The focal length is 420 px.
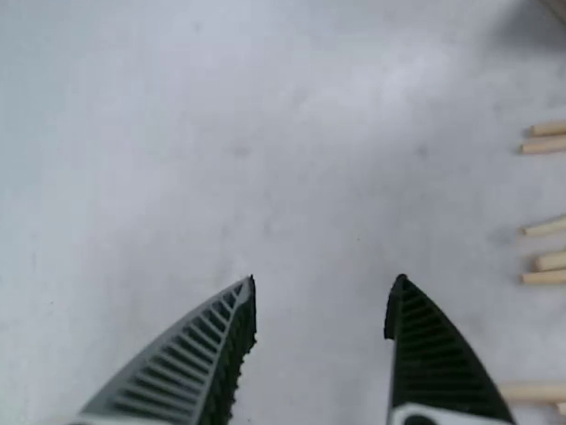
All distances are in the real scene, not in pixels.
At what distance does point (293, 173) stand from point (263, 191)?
0.050 ft

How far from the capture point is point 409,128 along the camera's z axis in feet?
0.54

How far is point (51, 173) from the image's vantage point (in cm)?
22.9

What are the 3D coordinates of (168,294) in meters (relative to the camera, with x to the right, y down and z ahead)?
(-0.050, 0.036, 0.182)

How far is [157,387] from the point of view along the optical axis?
85 millimetres

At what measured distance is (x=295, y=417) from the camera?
149mm

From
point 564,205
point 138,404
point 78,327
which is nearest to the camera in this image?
point 138,404

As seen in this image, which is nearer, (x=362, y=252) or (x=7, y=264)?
(x=362, y=252)

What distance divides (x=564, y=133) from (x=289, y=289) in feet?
0.37

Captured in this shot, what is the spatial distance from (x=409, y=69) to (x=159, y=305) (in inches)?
5.71

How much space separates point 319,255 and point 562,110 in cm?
10.0

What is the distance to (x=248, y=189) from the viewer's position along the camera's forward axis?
183 millimetres

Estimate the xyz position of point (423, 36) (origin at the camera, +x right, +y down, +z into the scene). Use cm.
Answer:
(5.8, -7.3, 17.6)

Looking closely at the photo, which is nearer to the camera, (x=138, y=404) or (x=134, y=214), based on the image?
(x=138, y=404)

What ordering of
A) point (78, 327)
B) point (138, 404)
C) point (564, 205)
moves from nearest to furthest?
point (138, 404)
point (564, 205)
point (78, 327)

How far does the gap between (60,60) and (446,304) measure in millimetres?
253

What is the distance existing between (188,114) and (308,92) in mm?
62

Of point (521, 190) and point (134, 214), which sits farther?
point (134, 214)

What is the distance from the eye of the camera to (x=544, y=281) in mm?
135

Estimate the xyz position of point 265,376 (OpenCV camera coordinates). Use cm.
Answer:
(-0.7, 6.1, 15.7)

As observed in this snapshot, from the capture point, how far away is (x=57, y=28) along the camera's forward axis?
10.47 inches

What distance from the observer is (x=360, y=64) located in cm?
18.2

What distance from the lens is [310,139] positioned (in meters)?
0.18
